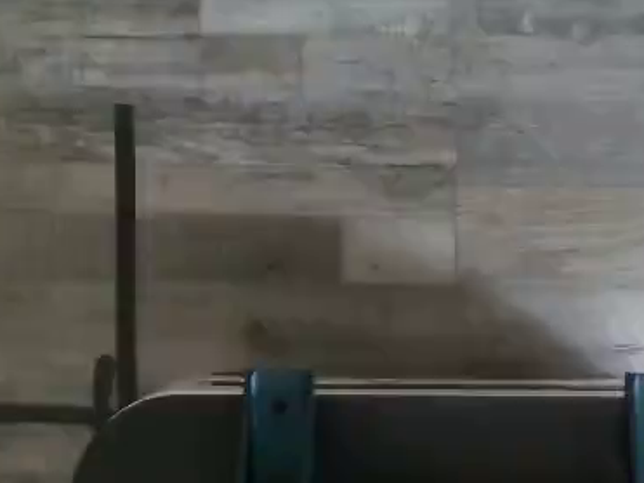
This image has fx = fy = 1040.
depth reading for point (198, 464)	0.656 meters.
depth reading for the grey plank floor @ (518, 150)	0.981 meters.
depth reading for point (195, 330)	1.010 meters.
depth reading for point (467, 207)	0.985 meters.
